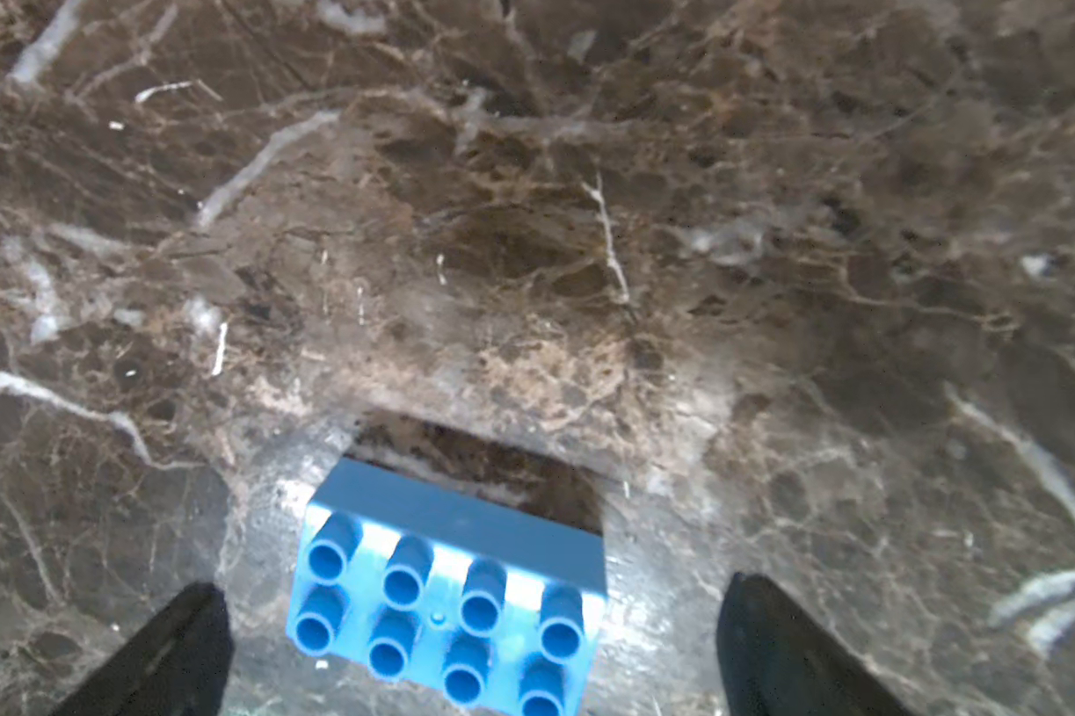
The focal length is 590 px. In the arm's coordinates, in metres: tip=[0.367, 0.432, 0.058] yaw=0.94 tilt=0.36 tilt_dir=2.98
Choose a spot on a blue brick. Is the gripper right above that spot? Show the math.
Blue brick: at (447, 590)
Where the gripper would land: (512, 483)
Gap right in the image ~ -0.010 m
Gap up in the image ~ -0.013 m
Image right, in the arm's axes = (cos(yaw), sin(yaw)) = (cos(0.94), sin(0.94)) = (0.590, 0.808)
Image up, in the arm's axes = (-sin(yaw), cos(yaw)) = (-0.808, 0.590)
Move = gap right * image right + gap up * image up = -0.010 * (0.590, 0.808) + (-0.013) * (-0.808, 0.590) = (0.005, -0.016) m
Target = tip + move = (0.367, 0.432) + (0.005, -0.016) = (0.372, 0.416) m
Distance to move = sqrt(0.005**2 + (-0.016)**2) = 0.017 m
Lined up (within 0.02 m)? 0.017 < 0.02, so yes
